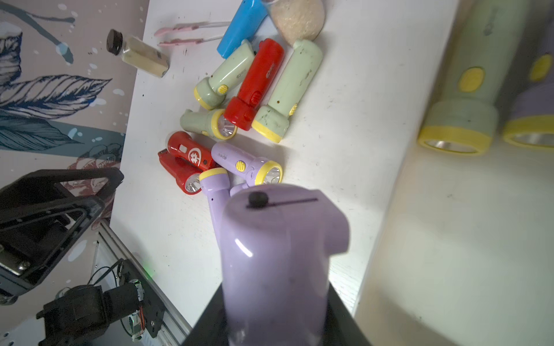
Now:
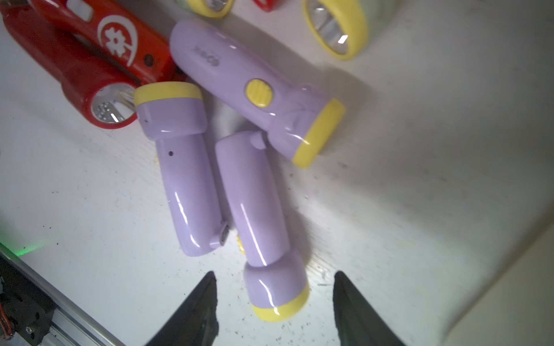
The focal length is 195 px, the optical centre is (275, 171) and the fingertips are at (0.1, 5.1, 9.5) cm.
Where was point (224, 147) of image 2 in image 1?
[232, 192]
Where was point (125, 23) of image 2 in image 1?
[197, 150]
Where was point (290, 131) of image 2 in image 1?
[251, 178]
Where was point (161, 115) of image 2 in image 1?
[207, 183]
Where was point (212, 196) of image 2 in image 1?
[232, 219]
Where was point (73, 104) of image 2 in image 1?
[179, 186]
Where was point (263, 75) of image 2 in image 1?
[242, 158]
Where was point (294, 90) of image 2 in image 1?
[253, 161]
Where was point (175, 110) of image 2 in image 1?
[213, 180]
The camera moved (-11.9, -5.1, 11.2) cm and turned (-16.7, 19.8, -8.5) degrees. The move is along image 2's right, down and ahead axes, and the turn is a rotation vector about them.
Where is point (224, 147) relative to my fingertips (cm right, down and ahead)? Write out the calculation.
In image 1: (232, 192)
Lens distortion: small
Without the rotation = (232, 192) rotated by (16.7, -19.8, 8.5) degrees = (152, 119)
Shift in x = 152 - 224 = -72 px
Pixels from centre = 152 - 275 = -123 px
Depth = (focal length * move right - pixels from centre * move ahead) / shift = (195 * (-11.9) - (-123) * 11.2) / (-72) = (-2320.5 - (-1377.6)) / (-72) = -942.9 / (-72) = 13.1 cm
Right of the camera = (x - centre x) * depth / focal length = (224 - 275) * 13.1 / 195 = -3.4 cm
Down from the camera = (y - centre y) * depth / focal length = (147 - 171) * 13.1 / 195 = -1.6 cm
From the fingertips = (right, down, depth) - fingertips = (-3.4, -1.6, 13.1) - (0.1, 5.1, 9.5) = (-3.5, -6.7, 3.6) cm
Between the fingers? no
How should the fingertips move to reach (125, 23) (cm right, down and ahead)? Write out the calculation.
In image 1: (197, 150)
Lens distortion: small, but non-square pixels can throw off triangulation
Depth: about 13.6 cm
Right of the camera: about -10.5 cm
Down from the camera: about -9.7 cm
From the fingertips = (right, down, depth) - fingertips = (-10.5, -9.7, 13.6) - (0.1, 5.1, 9.5) = (-10.6, -14.8, 4.1) cm
Between the fingers? no
